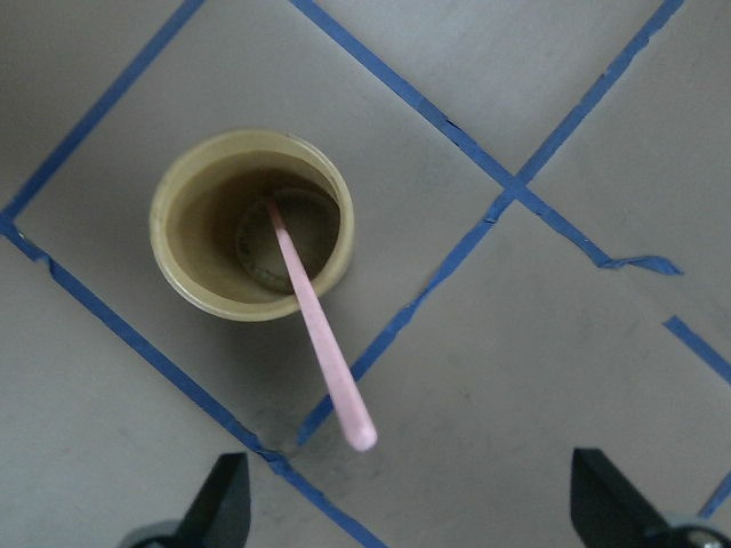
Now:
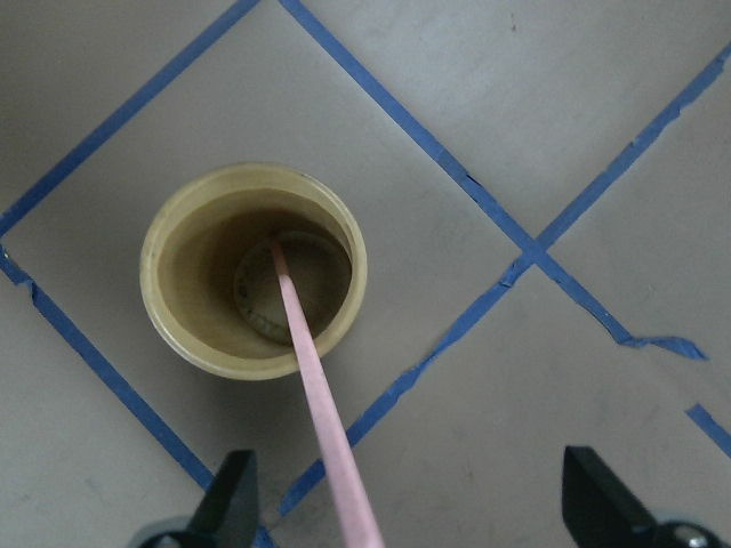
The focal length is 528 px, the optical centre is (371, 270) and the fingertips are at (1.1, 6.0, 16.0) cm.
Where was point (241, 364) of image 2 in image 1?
[249, 309]
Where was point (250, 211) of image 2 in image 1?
[244, 173]
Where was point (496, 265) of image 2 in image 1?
[479, 203]
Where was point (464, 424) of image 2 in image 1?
[458, 351]
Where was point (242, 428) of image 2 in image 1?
[256, 369]
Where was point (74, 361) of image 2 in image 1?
[96, 325]
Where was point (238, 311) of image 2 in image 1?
[242, 266]
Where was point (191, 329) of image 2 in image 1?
[201, 282]
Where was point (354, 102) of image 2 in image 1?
[333, 59]
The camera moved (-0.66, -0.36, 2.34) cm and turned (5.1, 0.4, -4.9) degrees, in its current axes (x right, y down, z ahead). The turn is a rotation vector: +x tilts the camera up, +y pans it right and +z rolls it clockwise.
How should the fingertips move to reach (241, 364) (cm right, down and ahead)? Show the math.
In image 1: (249, 309)
Lens distortion: small
Corrected for the turn = (249, 309) rotated by (-5.1, -0.4, 4.9) degrees = (239, 346)
Shift in y = 346 − 364 = -18 px
Pixels from centre = 346 − 270 = 76 px
Depth = (focal length × move down − pixels from centre × move ahead) ÷ shift = (528 × (-0.36) − 76 × 2.34) ÷ (-18) = (-190.08 − 177.84) ÷ (-18) = -367.92 ÷ (-18) = 20.4 cm
Right of the camera = (x − centre x) × depth ÷ focal length = (241 − 371) × 20.4 ÷ 528 = -5.0 cm
Down from the camera = (y − centre y) × depth ÷ focal length = (364 − 270) × 20.4 ÷ 528 = 3.6 cm
Offset = (right, down, depth) − fingertips = (-5.0, 3.6, 20.4) − (1.1, 6.0, 16.0) = (-6.1, -2.4, 4.4) cm
Between the fingers? no
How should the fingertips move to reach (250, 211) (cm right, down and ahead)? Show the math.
In image 1: (244, 173)
Lens distortion: small
Corrected for the turn = (244, 173) rotated by (-5.1, -0.4, 4.9) degrees = (248, 210)
Shift in x = 248 − 250 = -2 px, too small to triangulate
Depth by eye ≈ 24.7 cm
Right of the camera = (x − centre x) × depth ÷ focal length = (250 − 371) × 24.7 ÷ 528 = -5.7 cm
Down from the camera = (y − centre y) × depth ÷ focal length = (211 − 270) × 24.7 ÷ 528 = -2.8 cm
Offset = (right, down, depth) − fingertips = (-5.7, -2.8, 24.7) − (1.1, 6.0, 16.0) = (-6.8, -8.8, 8.7) cm
Between the fingers? no
